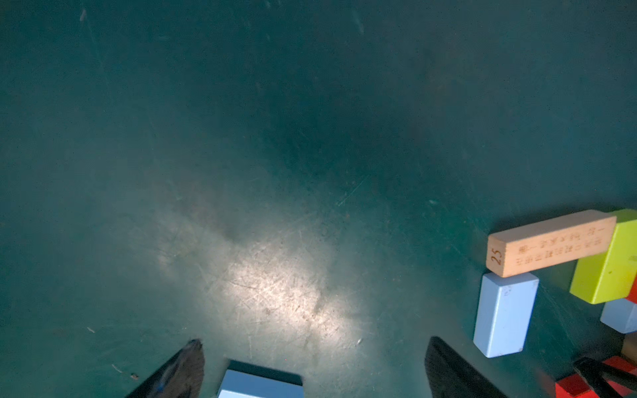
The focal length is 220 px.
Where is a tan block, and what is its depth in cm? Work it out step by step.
Position in the image: (560, 239)
Edges: (546, 220), (557, 263)
Size in pixels = sqrt((557 - 546)^2 + (263 - 220)^2) = 44 px
Actual size: about 2.7 cm
Distance from the camera = focal length * actual size / size in pixels = 220 * 2.7 / 44 = 13.5 cm
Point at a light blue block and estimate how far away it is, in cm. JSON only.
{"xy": [507, 295], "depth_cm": 14.9}
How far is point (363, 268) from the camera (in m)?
0.146
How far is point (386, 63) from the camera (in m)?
0.112
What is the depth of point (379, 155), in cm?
12.5
